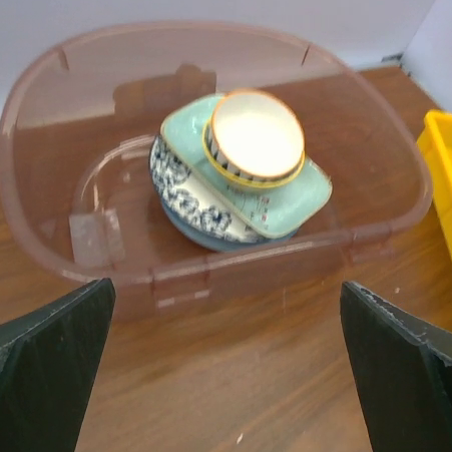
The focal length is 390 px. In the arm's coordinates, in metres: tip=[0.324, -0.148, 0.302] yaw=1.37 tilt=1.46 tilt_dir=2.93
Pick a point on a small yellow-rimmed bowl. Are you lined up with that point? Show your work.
Small yellow-rimmed bowl: pixel (253, 183)
Where the gripper would land if lowered vertically: (183, 420)
Gap right in the image ≈ 0.049 m
Gap up in the image ≈ 0.220 m
Image right, in the arm's axes = (cos(yaw), sin(yaw)) = (cos(1.37), sin(1.37)) = (0.199, 0.980)
Image up, in the arm's axes = (-sin(yaw), cos(yaw)) = (-0.980, 0.199)
Move = gap right × image right + gap up × image up = 0.049 × (0.199, 0.980) + 0.220 × (-0.980, 0.199) = (-0.206, 0.092) m
Target = tip + move = (0.324, -0.148) + (-0.206, 0.092) = (0.118, -0.056) m
Distance to move = √((-0.206)² + 0.092²) = 0.226 m
Lined up (within 0.02 m)? 0.226 ≥ 0.02, so no
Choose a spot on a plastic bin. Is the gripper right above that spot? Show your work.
Plastic bin: pixel (85, 110)
Where the gripper would land if lowered vertically: (183, 420)
Gap right in the image ≈ -0.152 m
Gap up in the image ≈ 0.319 m
Image right, in the arm's axes = (cos(yaw), sin(yaw)) = (cos(1.37), sin(1.37)) = (0.199, 0.980)
Image up, in the arm's axes = (-sin(yaw), cos(yaw)) = (-0.980, 0.199)
Move = gap right × image right + gap up × image up = -0.152 × (0.199, 0.980) + 0.319 × (-0.980, 0.199) = (-0.343, -0.085) m
Target = tip + move = (0.324, -0.148) + (-0.343, -0.085) = (-0.019, -0.233) m
Distance to move = √((-0.343)² + (-0.085)²) = 0.353 m
Lined up (within 0.02 m)? 0.353 ≥ 0.02, so no
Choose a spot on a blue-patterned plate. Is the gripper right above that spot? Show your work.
Blue-patterned plate: pixel (192, 203)
Where the gripper would land if lowered vertically: (183, 420)
Gap right in the image ≈ -0.012 m (as if seen from straight overhead; perspective puts the point's pixel right of the landing spot)
Gap up in the image ≈ 0.228 m
Image right, in the arm's axes = (cos(yaw), sin(yaw)) = (cos(1.37), sin(1.37)) = (0.199, 0.980)
Image up, in the arm's axes = (-sin(yaw), cos(yaw)) = (-0.980, 0.199)
Move = gap right × image right + gap up × image up = -0.012 × (0.199, 0.980) + 0.228 × (-0.980, 0.199) = (-0.226, 0.034) m
Target = tip + move = (0.324, -0.148) + (-0.226, 0.034) = (0.098, -0.114) m
Distance to move = √((-0.226)² + 0.034²) = 0.229 m
Lined up (within 0.02 m)? 0.229 ≥ 0.02, so no
